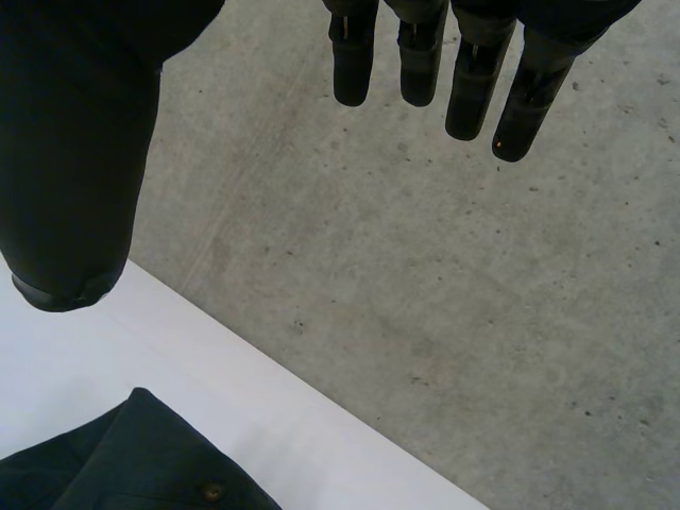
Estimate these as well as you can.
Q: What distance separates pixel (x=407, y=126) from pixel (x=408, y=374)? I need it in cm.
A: 38.4 cm
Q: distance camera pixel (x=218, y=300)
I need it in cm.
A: 71.6 cm
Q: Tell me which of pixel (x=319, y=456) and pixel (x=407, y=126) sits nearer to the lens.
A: pixel (x=319, y=456)
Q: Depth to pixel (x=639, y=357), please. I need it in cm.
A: 59.1 cm
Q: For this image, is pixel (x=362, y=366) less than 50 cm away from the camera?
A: no
